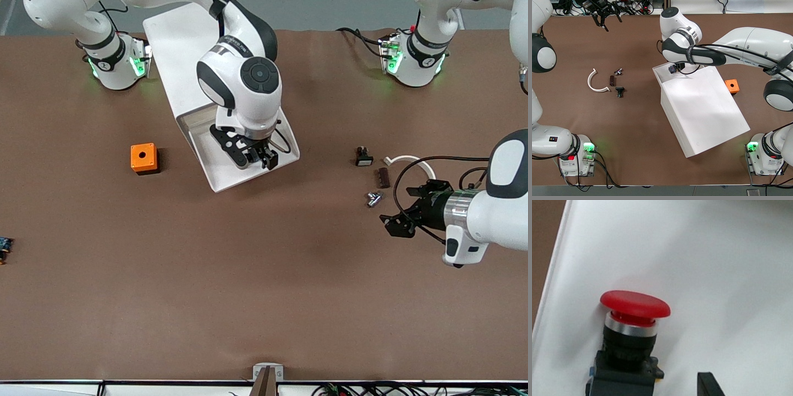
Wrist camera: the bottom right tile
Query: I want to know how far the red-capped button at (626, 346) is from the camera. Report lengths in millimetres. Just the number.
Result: 151
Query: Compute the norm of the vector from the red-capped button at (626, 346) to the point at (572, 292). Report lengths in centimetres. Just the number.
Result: 4.5
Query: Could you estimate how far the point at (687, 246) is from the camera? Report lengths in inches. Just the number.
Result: 7.0
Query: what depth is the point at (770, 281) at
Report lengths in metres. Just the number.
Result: 0.196
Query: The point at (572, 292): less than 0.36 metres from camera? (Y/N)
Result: Y.
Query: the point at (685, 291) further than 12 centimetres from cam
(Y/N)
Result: Y.
